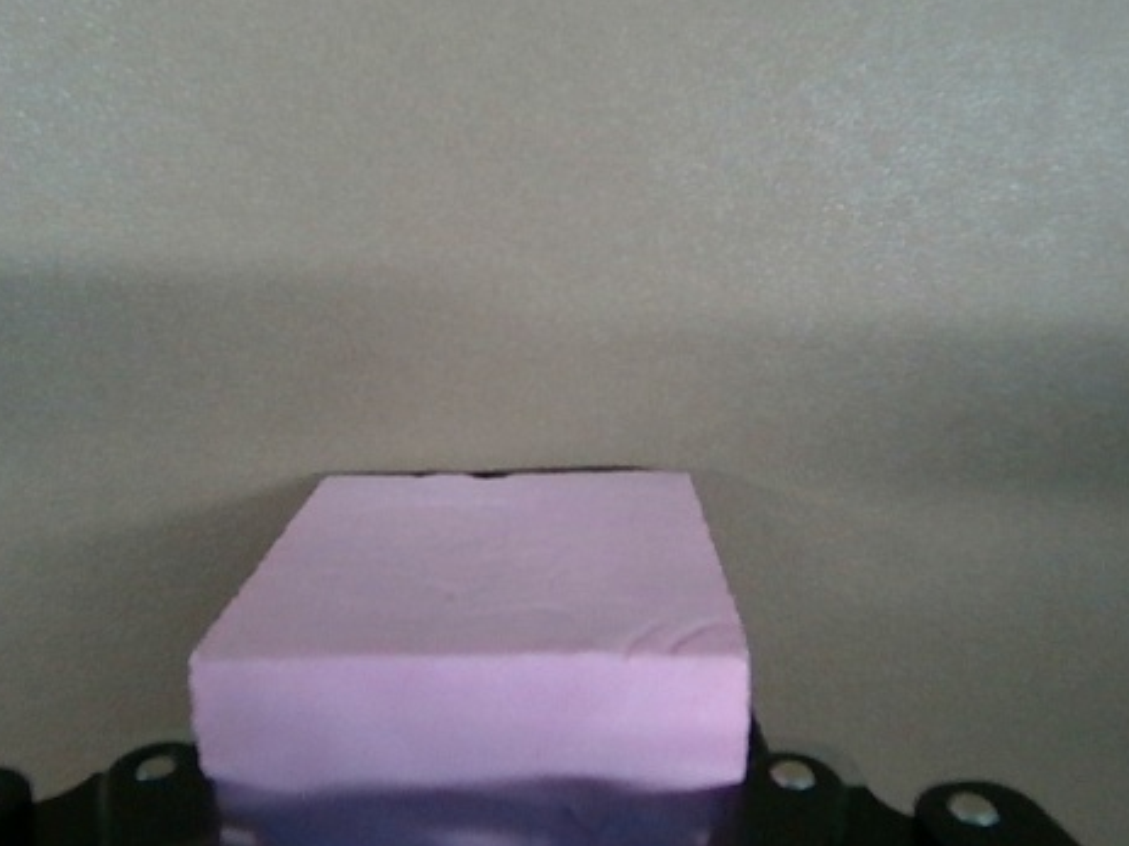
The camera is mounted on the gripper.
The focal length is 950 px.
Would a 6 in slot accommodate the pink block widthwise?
yes
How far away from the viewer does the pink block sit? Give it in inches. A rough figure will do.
4 in
